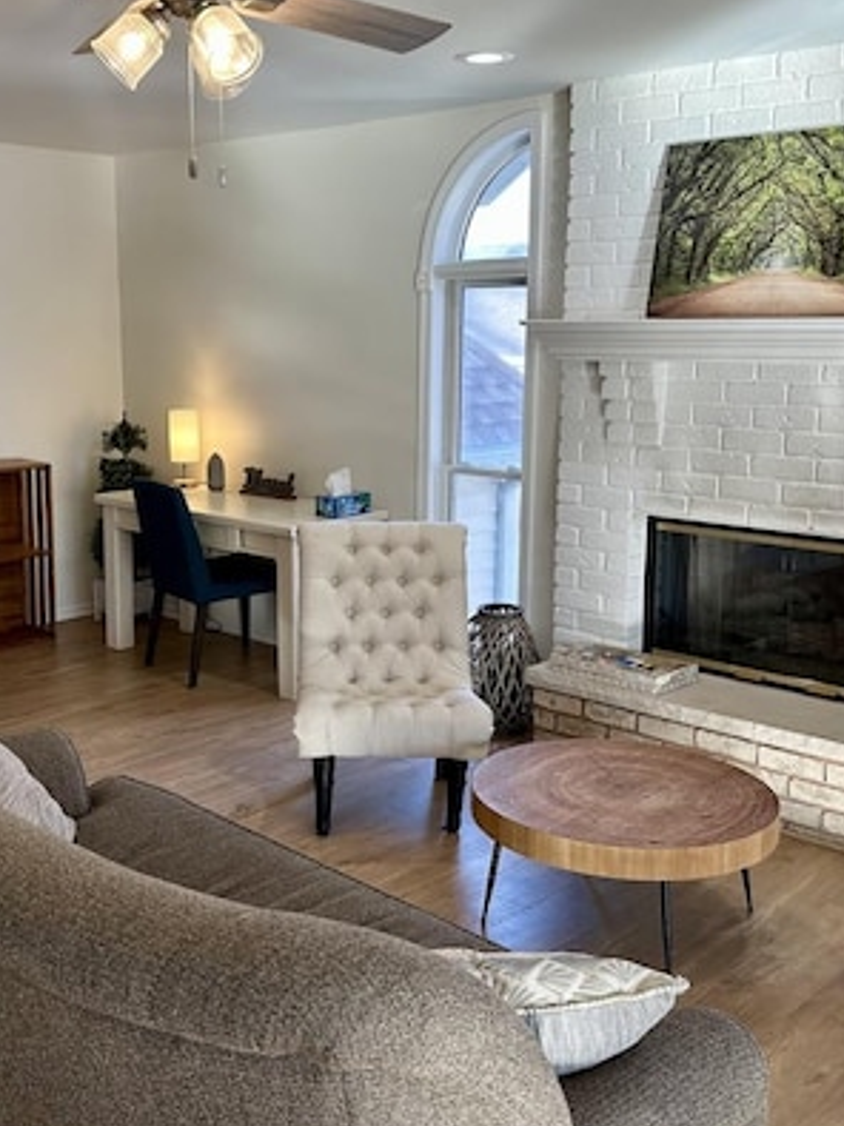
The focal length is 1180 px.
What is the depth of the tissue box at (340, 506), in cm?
521.5
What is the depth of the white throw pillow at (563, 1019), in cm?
148.9
